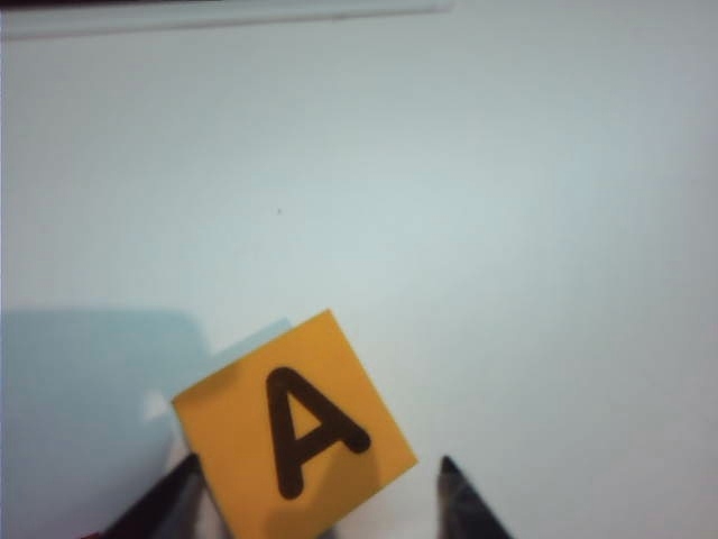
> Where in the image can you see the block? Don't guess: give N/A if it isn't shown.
(292, 432)
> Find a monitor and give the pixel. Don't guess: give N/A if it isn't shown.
N/A
